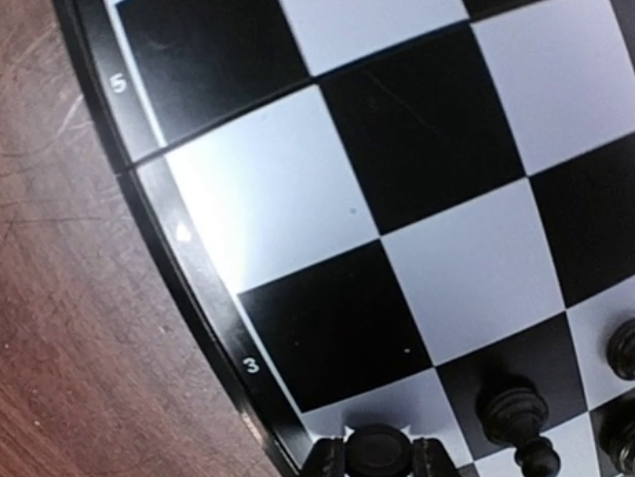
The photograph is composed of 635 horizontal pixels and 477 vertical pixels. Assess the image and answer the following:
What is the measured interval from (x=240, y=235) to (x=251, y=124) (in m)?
0.021

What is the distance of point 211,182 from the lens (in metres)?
0.089

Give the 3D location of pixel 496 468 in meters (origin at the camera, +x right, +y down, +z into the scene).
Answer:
(0.044, 0.059, 0.103)

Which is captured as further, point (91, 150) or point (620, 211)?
point (91, 150)

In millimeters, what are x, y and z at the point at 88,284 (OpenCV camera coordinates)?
(-61, 13, 114)

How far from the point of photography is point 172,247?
0.304 ft

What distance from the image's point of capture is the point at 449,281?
91mm

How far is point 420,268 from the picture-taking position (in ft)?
0.297

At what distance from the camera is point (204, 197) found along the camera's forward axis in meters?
0.090

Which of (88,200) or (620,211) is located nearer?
(620,211)

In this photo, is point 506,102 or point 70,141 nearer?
point 506,102

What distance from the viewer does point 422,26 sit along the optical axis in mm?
78

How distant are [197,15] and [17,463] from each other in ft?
0.536

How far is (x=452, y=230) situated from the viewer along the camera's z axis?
3.46 inches

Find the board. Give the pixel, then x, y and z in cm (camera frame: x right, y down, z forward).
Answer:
(446, 148), at (2.4, -1.7, 8.4)

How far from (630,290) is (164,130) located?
10.6 cm

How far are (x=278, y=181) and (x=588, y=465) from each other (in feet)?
0.359

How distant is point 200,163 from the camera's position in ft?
0.289

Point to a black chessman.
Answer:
[378,447]
